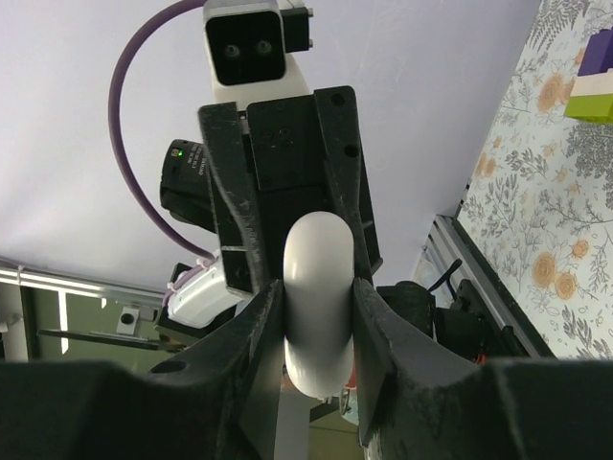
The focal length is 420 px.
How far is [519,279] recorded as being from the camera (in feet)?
1.580

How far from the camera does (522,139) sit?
1.758 feet

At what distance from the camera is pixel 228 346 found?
3.35 inches

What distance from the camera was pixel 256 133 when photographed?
9.24 inches

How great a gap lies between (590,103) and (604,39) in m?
0.058

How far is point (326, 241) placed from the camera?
136mm

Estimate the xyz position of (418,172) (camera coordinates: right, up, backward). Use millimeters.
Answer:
(208, 106, -765)

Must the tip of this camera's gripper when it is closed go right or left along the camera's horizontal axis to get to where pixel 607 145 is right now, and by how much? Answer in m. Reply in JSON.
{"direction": "right", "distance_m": 0.282}

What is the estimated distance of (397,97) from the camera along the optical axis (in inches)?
27.80

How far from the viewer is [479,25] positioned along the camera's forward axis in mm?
652

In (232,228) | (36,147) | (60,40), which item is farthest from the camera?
(36,147)

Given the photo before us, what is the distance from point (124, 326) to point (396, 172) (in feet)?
2.070

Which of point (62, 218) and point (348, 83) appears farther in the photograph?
point (62, 218)

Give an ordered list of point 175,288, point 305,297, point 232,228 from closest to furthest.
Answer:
point 305,297 < point 232,228 < point 175,288

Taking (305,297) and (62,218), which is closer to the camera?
(305,297)

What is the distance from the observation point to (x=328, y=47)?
26.62 inches

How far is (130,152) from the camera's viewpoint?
2.530 ft

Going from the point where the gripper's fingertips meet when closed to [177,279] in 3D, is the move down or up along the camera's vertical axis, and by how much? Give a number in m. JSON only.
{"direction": "down", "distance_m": 0.045}

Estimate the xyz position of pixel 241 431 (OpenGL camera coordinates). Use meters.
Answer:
(-0.010, -0.032, -0.065)

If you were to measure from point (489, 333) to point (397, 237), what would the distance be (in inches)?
13.44

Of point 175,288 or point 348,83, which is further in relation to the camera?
point 348,83

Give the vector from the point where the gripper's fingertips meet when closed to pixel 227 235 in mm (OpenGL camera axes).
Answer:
(-47, 17, -78)

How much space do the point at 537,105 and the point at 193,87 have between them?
533 mm

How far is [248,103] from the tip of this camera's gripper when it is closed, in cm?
14.1

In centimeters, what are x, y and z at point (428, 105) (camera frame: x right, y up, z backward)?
(21.1, 21.4, -71.0)

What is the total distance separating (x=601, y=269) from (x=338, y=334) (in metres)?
0.340

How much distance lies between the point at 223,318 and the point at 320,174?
33.3cm
